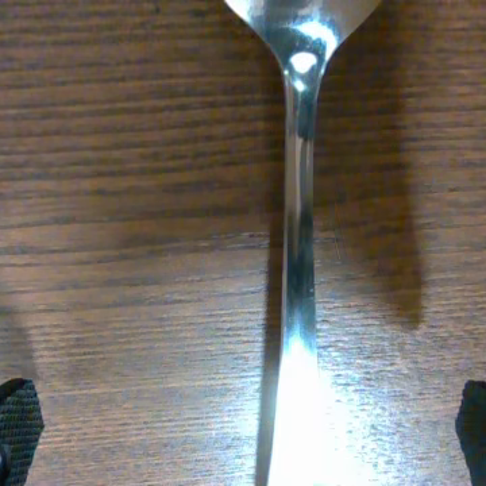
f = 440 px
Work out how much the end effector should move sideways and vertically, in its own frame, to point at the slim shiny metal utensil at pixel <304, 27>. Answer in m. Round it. Go 0.01 meters to the right and 0.07 meters up.
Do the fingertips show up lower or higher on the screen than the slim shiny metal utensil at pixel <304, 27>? In the photo, the fingertips appear lower than the slim shiny metal utensil at pixel <304, 27>.
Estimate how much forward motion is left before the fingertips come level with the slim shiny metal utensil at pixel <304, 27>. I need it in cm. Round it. It's 2 centimeters.
